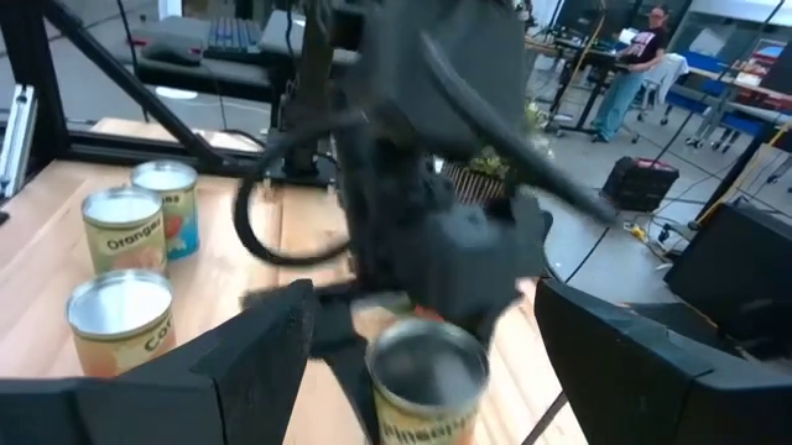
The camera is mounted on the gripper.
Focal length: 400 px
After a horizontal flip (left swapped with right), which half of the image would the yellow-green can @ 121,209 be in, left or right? Right
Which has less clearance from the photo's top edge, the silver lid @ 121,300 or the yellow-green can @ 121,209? The yellow-green can
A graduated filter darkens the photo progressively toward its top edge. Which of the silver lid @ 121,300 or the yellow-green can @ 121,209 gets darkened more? The yellow-green can
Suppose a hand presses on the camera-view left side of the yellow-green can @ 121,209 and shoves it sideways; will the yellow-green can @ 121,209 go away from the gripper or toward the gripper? Toward the gripper
